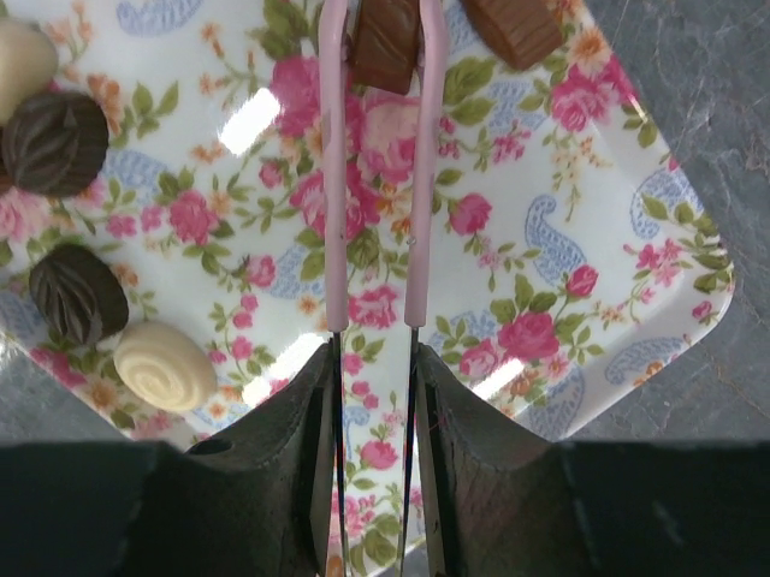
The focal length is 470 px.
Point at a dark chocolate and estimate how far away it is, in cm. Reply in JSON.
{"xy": [76, 291], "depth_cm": 15.6}
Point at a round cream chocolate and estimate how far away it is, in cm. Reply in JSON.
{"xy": [161, 366], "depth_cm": 16.5}
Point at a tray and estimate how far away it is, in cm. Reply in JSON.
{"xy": [581, 269], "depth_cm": 18.3}
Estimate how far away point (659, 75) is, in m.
0.168
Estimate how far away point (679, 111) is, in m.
0.172
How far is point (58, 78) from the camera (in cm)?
14.7
